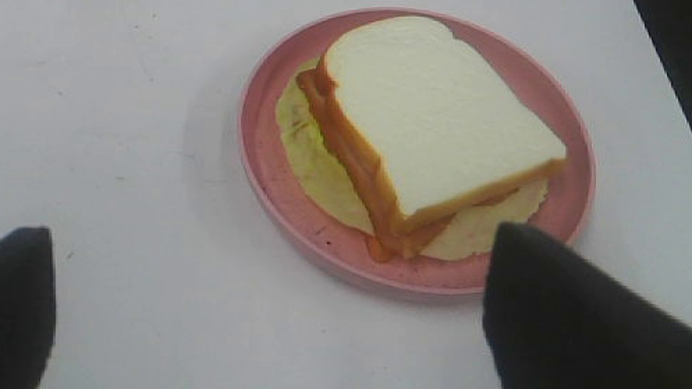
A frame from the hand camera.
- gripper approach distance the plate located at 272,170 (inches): 10.4
